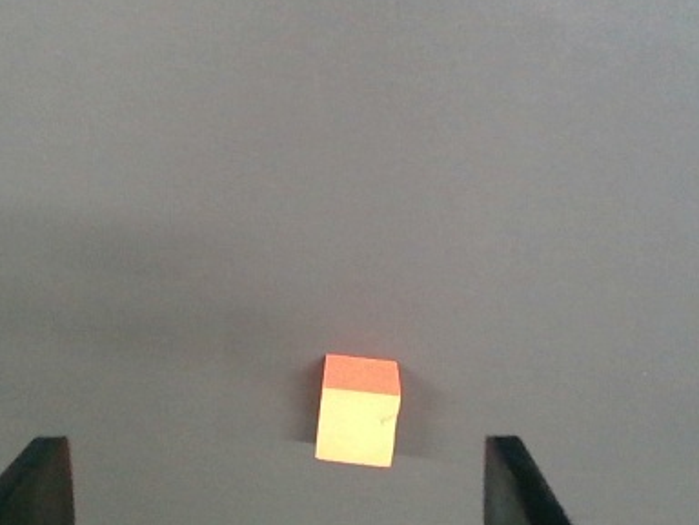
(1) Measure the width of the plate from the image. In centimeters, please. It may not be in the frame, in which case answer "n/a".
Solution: n/a
